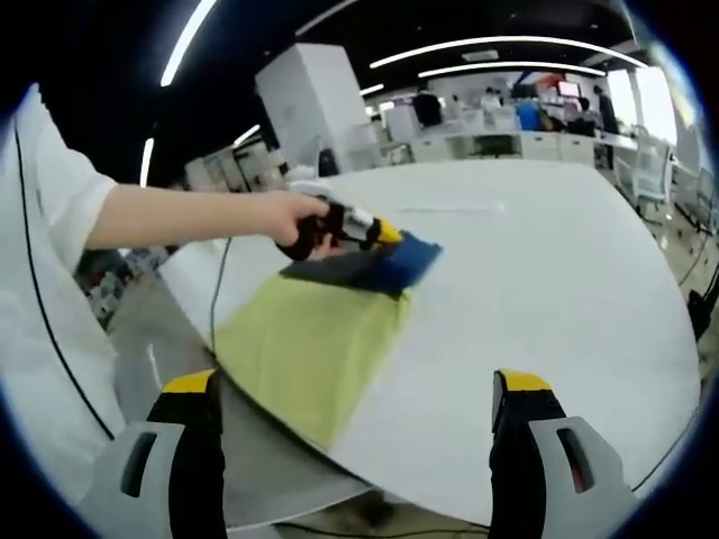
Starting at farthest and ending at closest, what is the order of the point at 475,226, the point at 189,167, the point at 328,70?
the point at 189,167
the point at 328,70
the point at 475,226

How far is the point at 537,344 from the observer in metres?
0.212

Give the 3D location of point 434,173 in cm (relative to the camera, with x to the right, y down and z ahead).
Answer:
(32.4, -39.9, 89.0)

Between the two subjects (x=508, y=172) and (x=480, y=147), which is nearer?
(x=508, y=172)

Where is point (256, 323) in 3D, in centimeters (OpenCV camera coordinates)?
(-18.8, 10.2, 42.0)

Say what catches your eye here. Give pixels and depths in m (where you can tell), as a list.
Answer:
- white sleeve [51,191]
- cable [215,298]
- garment [309,343]: 0.342 m

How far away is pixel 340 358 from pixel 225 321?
0.316 metres

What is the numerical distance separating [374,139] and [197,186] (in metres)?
6.126

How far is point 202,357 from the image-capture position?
385 mm

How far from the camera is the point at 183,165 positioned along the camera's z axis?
5.266 m

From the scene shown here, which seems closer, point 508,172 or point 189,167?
point 508,172

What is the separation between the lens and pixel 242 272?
65.5cm

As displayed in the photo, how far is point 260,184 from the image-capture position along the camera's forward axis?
7.330 meters

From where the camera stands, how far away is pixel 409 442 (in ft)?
0.601

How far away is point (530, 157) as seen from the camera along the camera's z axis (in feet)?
5.236

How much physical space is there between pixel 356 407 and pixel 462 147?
315.4cm

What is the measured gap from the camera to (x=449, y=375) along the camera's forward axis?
23.1cm

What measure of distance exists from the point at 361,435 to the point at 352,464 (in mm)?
35
